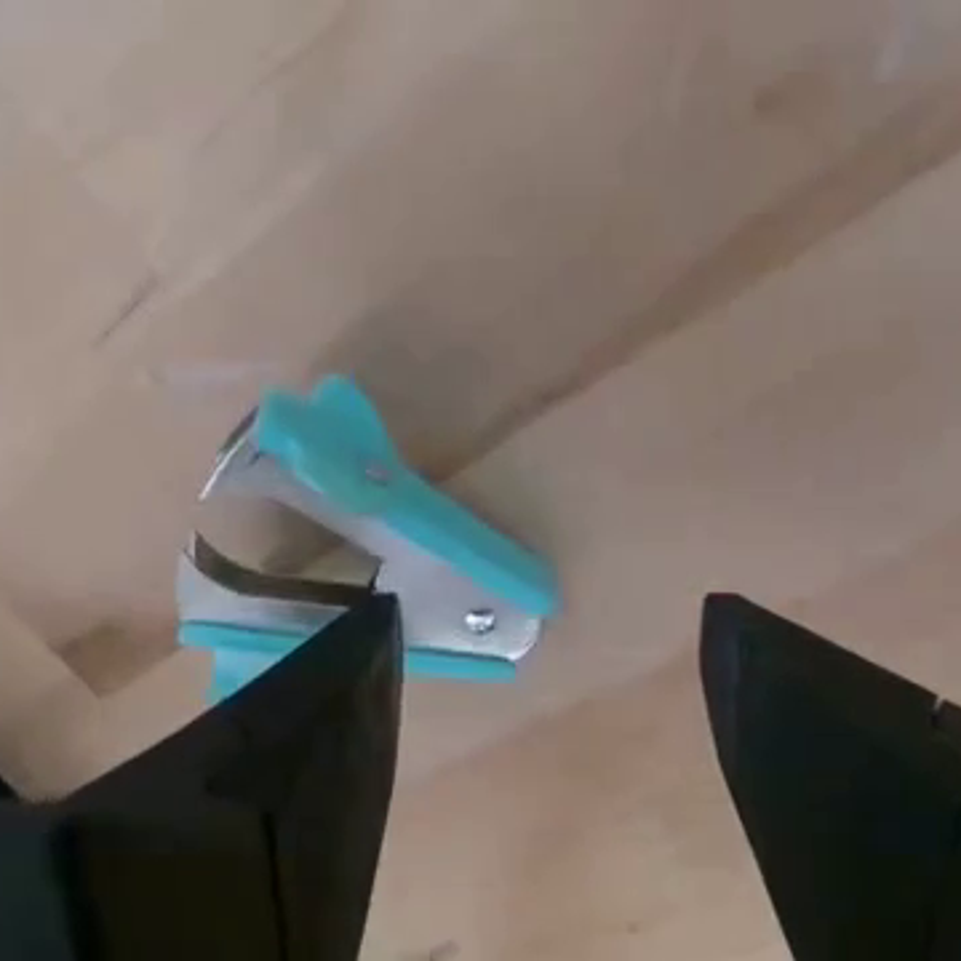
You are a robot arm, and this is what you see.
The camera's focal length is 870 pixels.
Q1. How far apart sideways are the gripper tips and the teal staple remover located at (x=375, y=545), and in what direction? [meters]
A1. 0.026 meters to the left, more or less.

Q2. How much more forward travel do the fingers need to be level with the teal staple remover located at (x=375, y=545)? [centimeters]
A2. 2.1 centimeters in the pointing direction.

